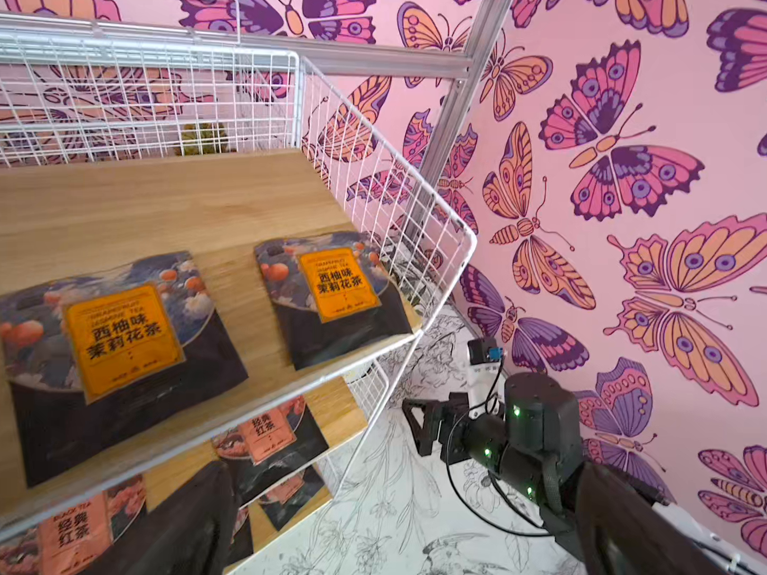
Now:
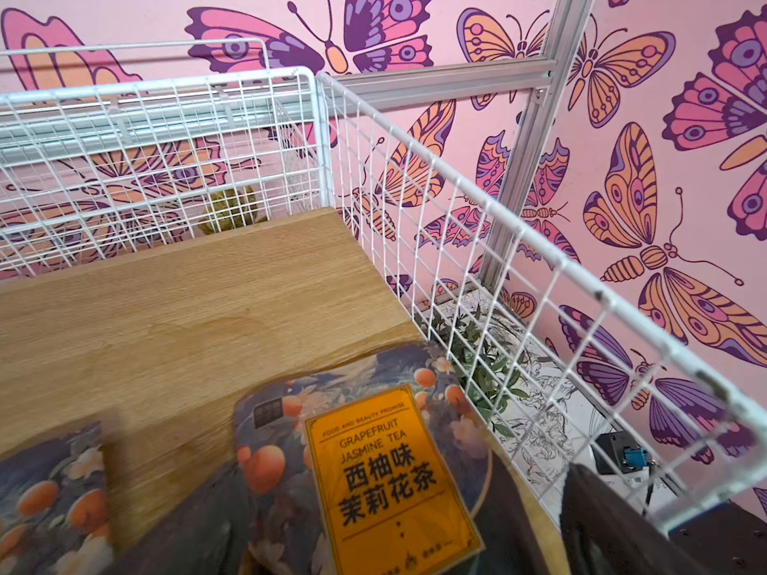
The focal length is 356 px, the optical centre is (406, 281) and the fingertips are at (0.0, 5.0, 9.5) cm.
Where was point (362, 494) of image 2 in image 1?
[327, 284]
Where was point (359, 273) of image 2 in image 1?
[320, 192]
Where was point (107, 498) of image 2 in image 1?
[201, 279]
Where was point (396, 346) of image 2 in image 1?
[343, 232]
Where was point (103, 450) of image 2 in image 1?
[192, 261]
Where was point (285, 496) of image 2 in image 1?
[290, 282]
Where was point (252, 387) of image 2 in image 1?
[262, 241]
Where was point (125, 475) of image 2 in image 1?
[201, 270]
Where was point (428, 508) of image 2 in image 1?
[357, 291]
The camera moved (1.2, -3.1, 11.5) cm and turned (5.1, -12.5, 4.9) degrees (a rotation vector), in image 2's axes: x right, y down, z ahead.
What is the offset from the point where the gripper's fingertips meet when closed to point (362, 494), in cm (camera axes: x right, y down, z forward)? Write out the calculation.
In image 1: (327, 284)
Lens distortion: small
Corrected for the turn = (327, 284) rotated by (-5.1, 12.5, -4.9) degrees = (408, 319)
Disparity in y = 319 - 494 = -175 px
Pixels from centre = 319 - 281 = 38 px
Depth = (focal length × move down - pixels from centre × move ahead) / disparity = (356 × (-3.1) - 38 × 11.5) / (-175) = (-1103.6 - 437) / (-175) = -1540.6 / (-175) = 8.8 cm
Right of the camera ≈ -1.1 cm
Down from the camera ≈ 4.9 cm
From the fingertips = (right, down, depth) - fingertips = (-1.1, 4.9, 8.8) - (0.0, 5.0, 9.5) = (-1.1, -0.1, -0.7) cm
Would the fingertips close on that exact spot? yes
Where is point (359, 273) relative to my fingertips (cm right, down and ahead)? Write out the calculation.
In image 1: (320, 192)
Lens distortion: small, but non-square pixels can throw off triangulation
Depth by eye ≈ 16.8 cm
Right of the camera = (x - centre x) × depth / focal length = (359 - 406) × 16.8 / 356 = -2.2 cm
Down from the camera = (y - centre y) × depth / focal length = (273 - 281) × 16.8 / 356 = -0.4 cm
From the fingertips = (right, down, depth) - fingertips = (-2.2, -0.4, 16.8) - (0.0, 5.0, 9.5) = (-2.2, -5.4, 7.3) cm
Would the fingertips close on that exact spot? no
